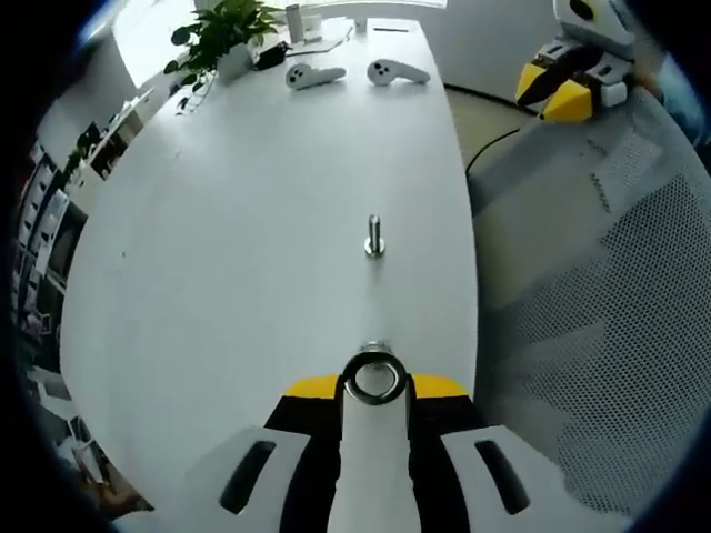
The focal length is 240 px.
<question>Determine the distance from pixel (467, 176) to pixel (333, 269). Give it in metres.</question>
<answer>0.226 m</answer>
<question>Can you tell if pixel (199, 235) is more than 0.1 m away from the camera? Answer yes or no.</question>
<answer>Yes</answer>
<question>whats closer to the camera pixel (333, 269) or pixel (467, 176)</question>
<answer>Pixel (333, 269)</answer>
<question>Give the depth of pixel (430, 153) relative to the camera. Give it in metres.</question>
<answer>0.300 m</answer>
